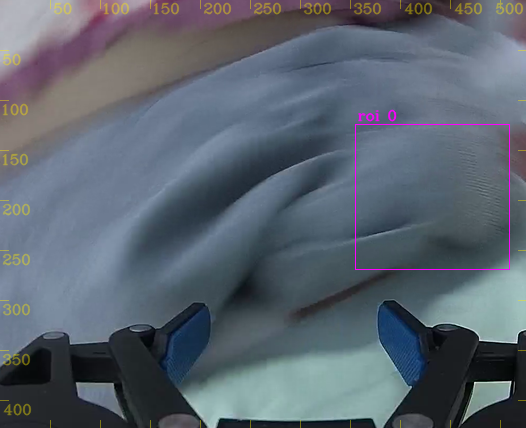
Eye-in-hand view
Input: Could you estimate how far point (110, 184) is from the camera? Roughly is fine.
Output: 31 cm
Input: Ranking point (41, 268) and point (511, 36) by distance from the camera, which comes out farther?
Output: point (511, 36)
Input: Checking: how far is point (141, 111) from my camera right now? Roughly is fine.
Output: 43 cm
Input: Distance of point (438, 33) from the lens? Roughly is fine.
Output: 46 cm
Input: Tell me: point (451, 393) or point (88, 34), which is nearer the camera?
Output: point (451, 393)
